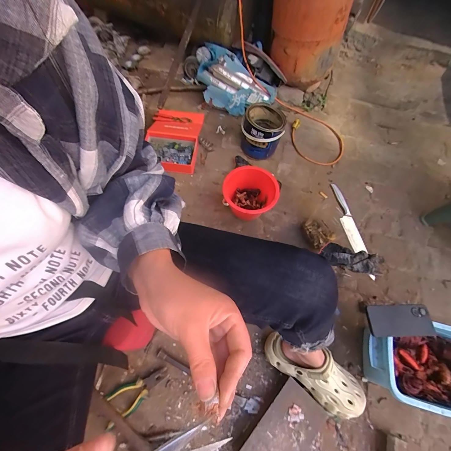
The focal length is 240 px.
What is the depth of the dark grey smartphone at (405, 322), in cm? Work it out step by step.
Edges: (368, 321), (431, 319)
Actual size across the line of sight: about 15.9 cm
Size in the image = sqrt((431 - 368)^2 + (321 - 319)^2) = 63 px
Distance from the camera = focal length * actual size / size in the image = 240 * 15.9 / 63 = 60.6 cm
